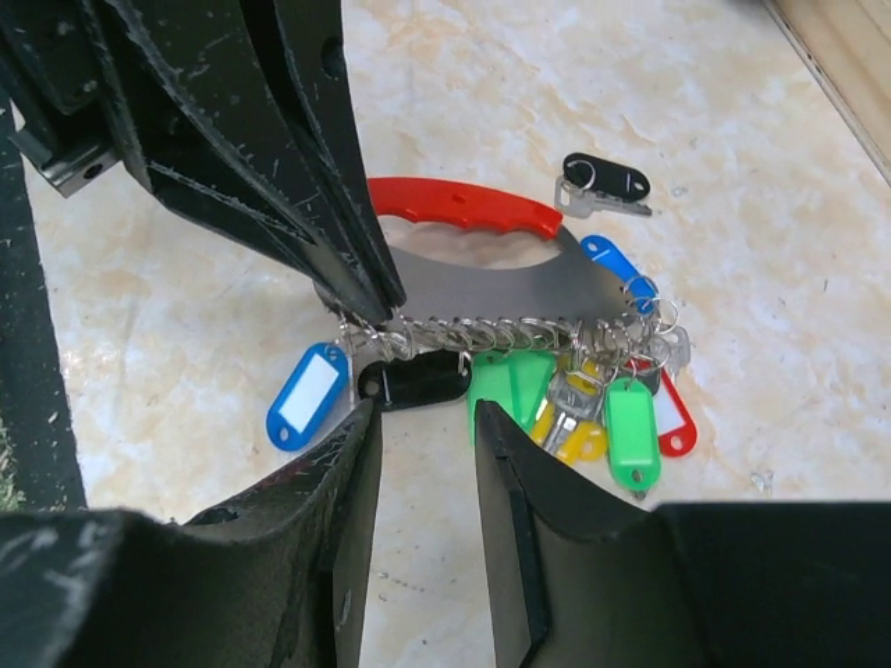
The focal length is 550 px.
- Please report the distance between the lens and the blue-tagged key at column 308, row 397.
(a) 21 cm (b) 4 cm (c) 10 cm (d) 47 cm
- (a)
- gripper has to go right for the blue-tagged key at column 308, row 397?
(a) Yes (b) No
- (b)
- Please tell me the depth of the red grip as seen from the camera.
(a) 24 cm (b) 34 cm
- (a)
